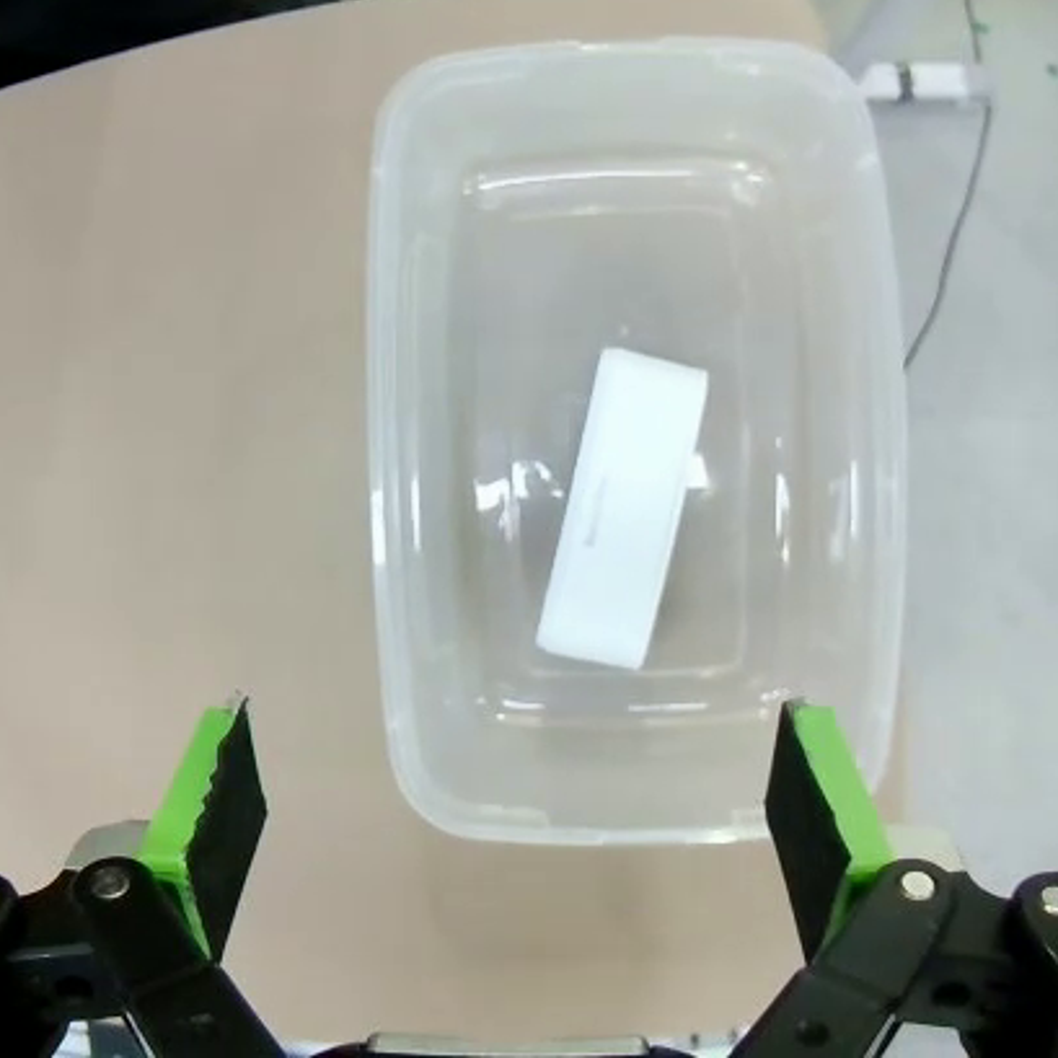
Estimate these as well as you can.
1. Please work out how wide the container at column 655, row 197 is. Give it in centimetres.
about 21.3 cm
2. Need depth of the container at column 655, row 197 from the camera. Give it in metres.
about 0.456 m
